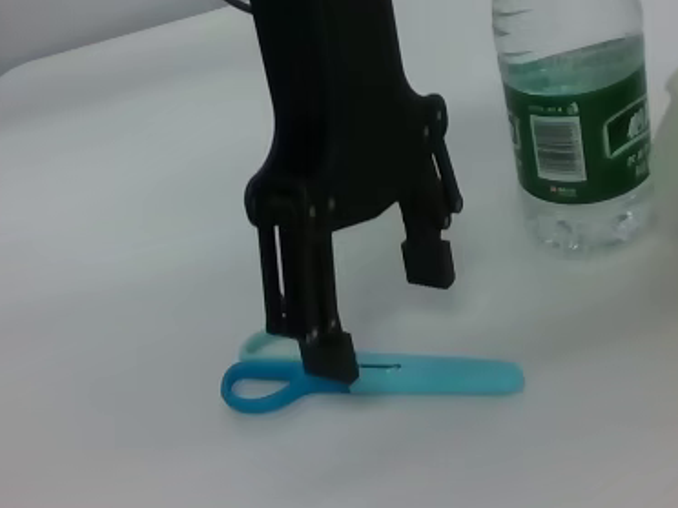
Q1. Pick the nearer of the spot at [307, 93] and the bottle at [571, 60]. Tell me briefly.
A1. Pretty sure it's the spot at [307, 93].

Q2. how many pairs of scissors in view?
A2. just one

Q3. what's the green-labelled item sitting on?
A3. It's standing on the white surface.

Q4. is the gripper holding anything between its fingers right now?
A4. no, nothing between the fingers

Q5. Give me the range from the camera to the spot at [640, 215]. (in centimeters) Tell me briefly.
A5. I'd estimate 47.9 cm.

